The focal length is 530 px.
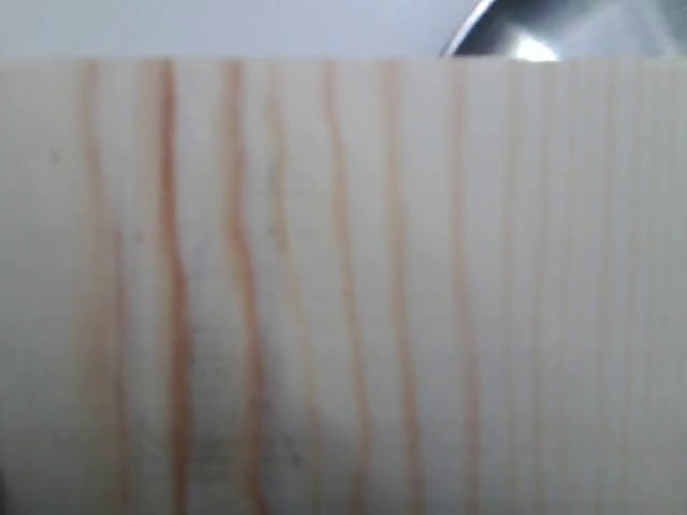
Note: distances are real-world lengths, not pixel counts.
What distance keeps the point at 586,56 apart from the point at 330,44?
3.48 inches

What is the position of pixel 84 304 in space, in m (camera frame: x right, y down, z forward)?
(-0.025, 0.007, 0.052)

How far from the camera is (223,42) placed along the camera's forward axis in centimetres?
19.7

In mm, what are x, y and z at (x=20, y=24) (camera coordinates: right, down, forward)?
(-125, -82, 207)

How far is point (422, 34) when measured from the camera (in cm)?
18.9

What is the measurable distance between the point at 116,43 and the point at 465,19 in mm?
129

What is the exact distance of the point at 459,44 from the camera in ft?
0.574

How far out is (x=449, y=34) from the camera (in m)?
0.188

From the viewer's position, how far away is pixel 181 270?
0.169 ft

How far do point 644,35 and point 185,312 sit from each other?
18.7 centimetres

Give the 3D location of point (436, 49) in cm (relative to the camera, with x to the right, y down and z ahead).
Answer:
(3.4, -6.5, 18.9)

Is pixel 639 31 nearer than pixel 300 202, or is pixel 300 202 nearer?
pixel 300 202

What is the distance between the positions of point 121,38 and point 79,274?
0.179m

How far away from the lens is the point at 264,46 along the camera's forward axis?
0.196 m

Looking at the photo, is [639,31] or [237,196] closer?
[237,196]

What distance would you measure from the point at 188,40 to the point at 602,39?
14.6cm

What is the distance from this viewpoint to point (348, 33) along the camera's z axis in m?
0.192

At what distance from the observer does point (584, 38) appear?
0.592ft

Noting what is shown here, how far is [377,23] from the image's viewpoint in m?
0.191
